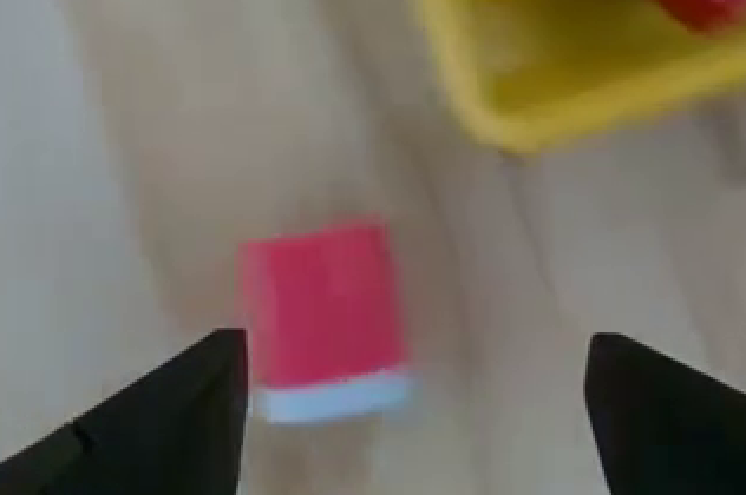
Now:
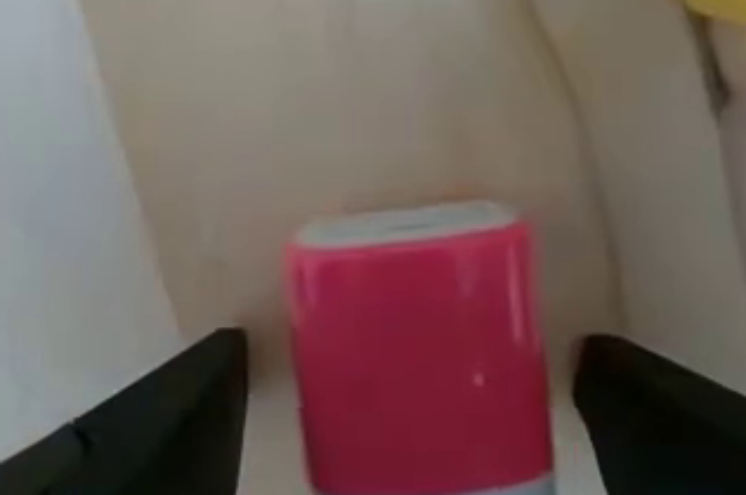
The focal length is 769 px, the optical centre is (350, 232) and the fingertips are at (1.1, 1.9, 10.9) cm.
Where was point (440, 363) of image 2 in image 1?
[338, 309]
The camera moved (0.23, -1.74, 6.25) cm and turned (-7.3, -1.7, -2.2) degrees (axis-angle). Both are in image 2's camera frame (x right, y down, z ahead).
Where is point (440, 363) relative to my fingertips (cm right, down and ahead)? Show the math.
Same point in image 1: (338, 309)
Lens distortion: small
Corrected for the turn = (338, 309) rotated by (7.3, 1.7, 2.2) degrees = (360, 211)
Shift in y = 211 − 363 = -152 px
Pixels from centre = 211 − 232 = -21 px
Depth = (focal length × move down − pixels from centre × move ahead) / shift = (769 × (-1.74) − (-21) × 6.25) / (-152) = (-1338.06 − (-131.25)) / (-152) = -1206.81 / (-152) = 7.9 cm
Right of the camera = (x − centre x) × depth / focal length = (440 − 350) × 7.9 / 769 = 0.9 cm
Down from the camera = (y − centre y) × depth / focal length = (363 − 232) × 7.9 / 769 = 1.3 cm
Offset = (right, down, depth) − fingertips = (0.9, 1.3, 7.9) − (1.1, 1.9, 10.9) = (-0.2, -0.6, -3.0) cm
Is that point where the fingertips would close? maybe
